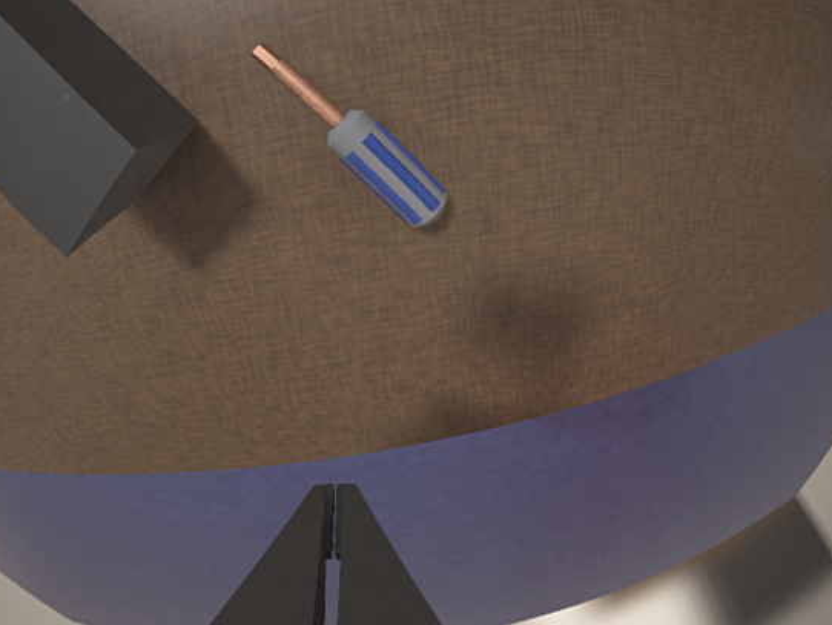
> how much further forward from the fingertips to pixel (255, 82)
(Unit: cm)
Approx. 10.8 centimeters.
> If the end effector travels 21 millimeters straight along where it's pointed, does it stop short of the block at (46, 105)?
Yes.
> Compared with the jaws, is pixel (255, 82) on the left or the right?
It's left for pixel (255, 82).
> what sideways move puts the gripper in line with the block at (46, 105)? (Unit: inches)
Should be 3.4 inches left.
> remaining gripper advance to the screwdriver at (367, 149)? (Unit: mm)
90 millimeters ahead.
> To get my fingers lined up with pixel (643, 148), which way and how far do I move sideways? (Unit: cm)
14.1 centimeters right, approximately.
